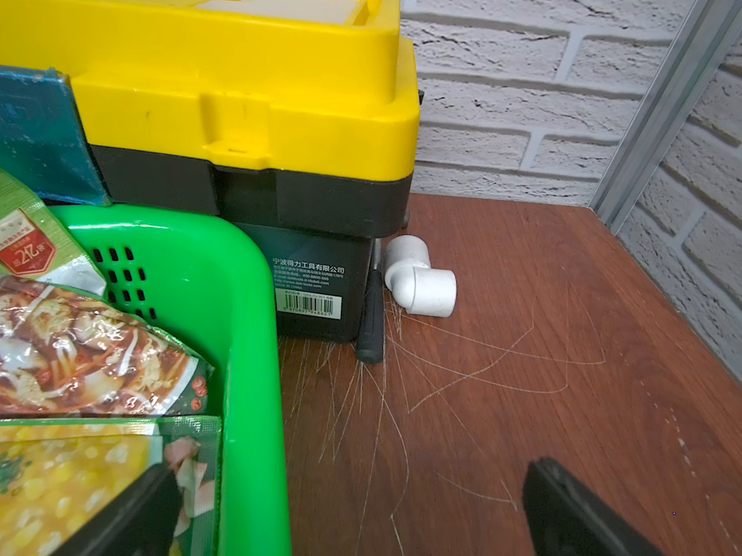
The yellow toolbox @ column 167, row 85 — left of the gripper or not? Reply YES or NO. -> YES.
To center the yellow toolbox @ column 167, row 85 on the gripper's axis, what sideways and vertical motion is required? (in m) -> 0.076 to the left / 0.087 up
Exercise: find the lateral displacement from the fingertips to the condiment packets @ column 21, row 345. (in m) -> 0.148 to the left
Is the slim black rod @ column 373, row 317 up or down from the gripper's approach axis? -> down
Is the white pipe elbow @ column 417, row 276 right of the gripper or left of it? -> right
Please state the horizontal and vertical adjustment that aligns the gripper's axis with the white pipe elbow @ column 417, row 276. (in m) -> 0.043 to the right / 0.035 down
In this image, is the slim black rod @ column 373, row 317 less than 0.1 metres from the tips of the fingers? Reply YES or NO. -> NO.
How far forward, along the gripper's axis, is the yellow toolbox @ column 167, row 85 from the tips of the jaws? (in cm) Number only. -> 9.5
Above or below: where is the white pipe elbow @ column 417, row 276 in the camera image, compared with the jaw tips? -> Above.
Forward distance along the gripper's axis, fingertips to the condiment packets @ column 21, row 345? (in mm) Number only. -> 67
